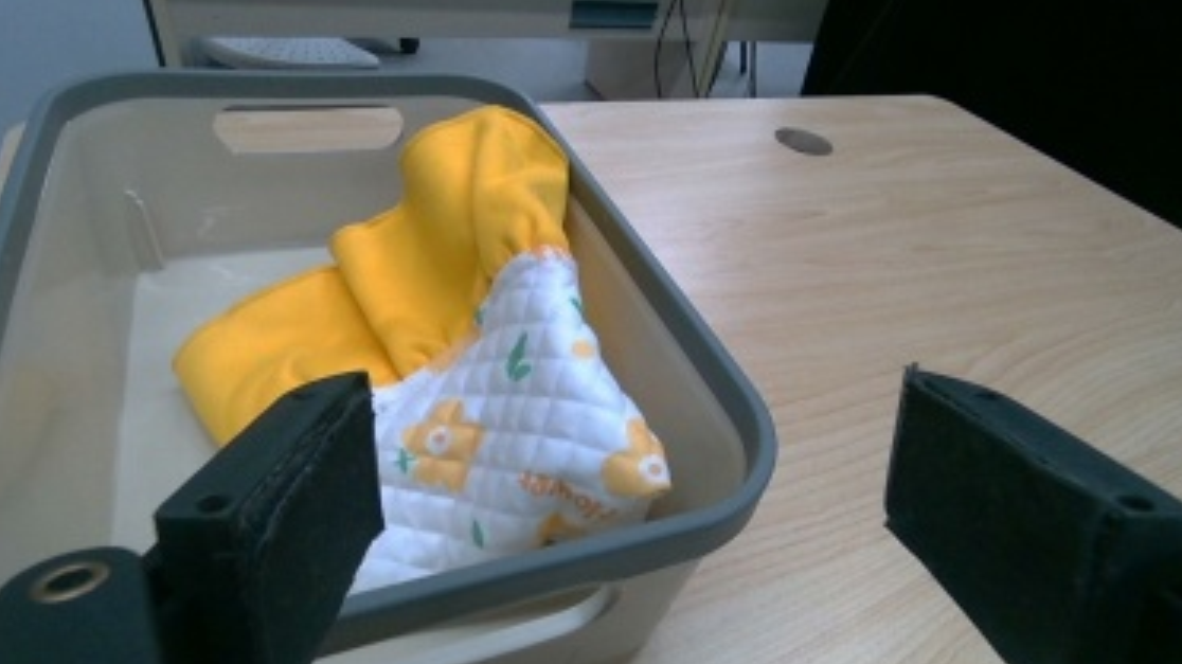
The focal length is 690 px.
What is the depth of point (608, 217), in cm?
25.6
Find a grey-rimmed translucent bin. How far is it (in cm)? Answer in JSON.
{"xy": [163, 211], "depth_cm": 31.4}
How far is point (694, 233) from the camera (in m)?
0.429
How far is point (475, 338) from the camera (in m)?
0.237
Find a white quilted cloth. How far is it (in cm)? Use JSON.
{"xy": [522, 455], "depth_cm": 19.7}
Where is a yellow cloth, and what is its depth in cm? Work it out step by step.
Position in the image: (373, 316)
Endpoints: (214, 433), (549, 140)
Span in the image = sqrt((549 - 214)^2 + (433 - 140)^2) = 445 px
Physical span ≈ 16.3 cm
Depth = focal length * physical span / span in the image = 690 * 16.3 / 445 = 25.3 cm
